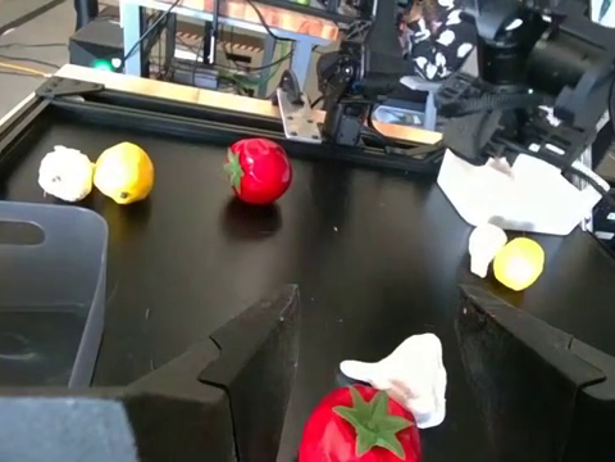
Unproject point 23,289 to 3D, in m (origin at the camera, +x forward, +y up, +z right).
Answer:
(0.282, -0.038, -0.182)

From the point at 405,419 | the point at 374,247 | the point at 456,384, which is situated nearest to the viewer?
the point at 405,419

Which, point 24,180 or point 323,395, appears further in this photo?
point 24,180

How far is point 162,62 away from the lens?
8.262 ft

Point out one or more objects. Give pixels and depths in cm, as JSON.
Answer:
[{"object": "tomato", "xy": [363, 425], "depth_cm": 20.1}]

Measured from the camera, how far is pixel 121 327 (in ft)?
0.963

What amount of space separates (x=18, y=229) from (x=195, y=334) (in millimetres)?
167

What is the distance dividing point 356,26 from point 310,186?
0.664 feet

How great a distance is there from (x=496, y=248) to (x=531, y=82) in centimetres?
17.2

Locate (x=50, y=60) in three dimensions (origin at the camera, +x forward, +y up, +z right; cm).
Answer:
(260.2, 101.0, -152.0)

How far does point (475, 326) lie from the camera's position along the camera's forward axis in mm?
87

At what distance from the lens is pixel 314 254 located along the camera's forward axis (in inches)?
15.70

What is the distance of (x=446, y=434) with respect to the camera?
272 millimetres

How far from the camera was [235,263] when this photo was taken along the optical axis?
367 millimetres

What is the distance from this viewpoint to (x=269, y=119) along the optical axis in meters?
0.597

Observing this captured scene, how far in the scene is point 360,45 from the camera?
0.495 metres

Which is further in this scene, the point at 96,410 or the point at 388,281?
the point at 388,281

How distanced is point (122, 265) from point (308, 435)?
208 mm
